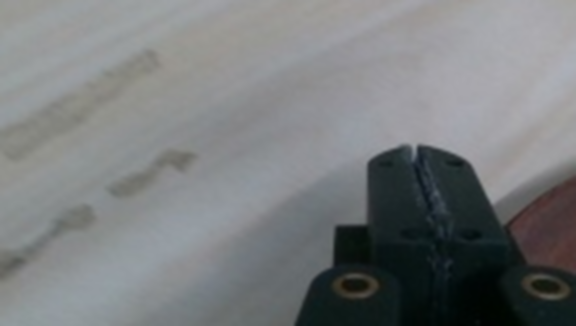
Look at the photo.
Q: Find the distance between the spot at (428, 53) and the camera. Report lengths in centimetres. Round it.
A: 14 centimeters
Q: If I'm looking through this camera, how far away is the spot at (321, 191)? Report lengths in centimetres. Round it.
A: 12 centimeters
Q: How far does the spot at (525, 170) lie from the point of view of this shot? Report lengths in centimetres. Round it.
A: 12 centimeters
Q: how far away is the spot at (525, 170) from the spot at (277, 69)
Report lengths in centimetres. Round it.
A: 6 centimeters
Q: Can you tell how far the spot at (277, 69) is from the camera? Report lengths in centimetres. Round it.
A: 14 centimeters
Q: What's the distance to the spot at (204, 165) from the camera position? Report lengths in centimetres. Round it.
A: 13 centimeters
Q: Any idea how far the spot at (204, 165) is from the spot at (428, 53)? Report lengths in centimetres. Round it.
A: 6 centimeters
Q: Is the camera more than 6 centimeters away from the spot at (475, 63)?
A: yes
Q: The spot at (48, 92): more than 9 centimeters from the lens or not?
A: yes
